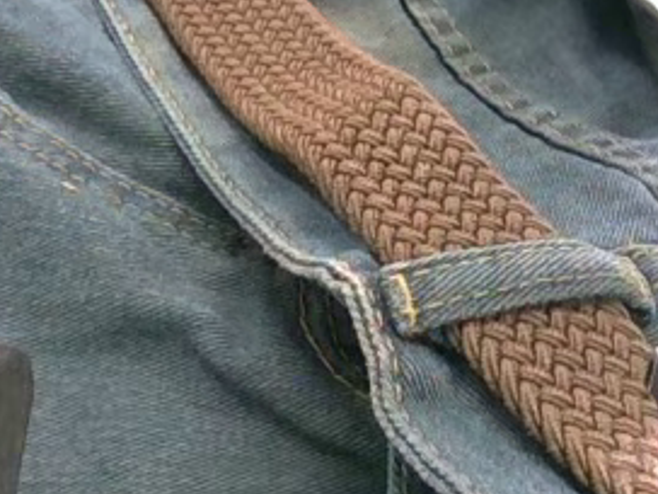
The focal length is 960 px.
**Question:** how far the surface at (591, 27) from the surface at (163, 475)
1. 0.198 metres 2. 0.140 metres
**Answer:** 2

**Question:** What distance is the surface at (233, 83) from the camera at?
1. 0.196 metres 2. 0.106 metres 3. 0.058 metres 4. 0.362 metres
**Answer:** 1

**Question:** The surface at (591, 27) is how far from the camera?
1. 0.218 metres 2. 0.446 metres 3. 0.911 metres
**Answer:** 1

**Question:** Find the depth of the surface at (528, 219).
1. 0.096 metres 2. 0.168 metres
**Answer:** 2

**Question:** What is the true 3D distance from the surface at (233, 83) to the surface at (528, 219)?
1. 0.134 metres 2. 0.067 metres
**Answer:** 2

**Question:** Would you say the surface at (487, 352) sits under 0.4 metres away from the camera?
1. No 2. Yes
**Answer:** 2

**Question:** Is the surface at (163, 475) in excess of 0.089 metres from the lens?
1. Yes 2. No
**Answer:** 1

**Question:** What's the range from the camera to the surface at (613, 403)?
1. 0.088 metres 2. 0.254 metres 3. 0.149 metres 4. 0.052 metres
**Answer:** 3

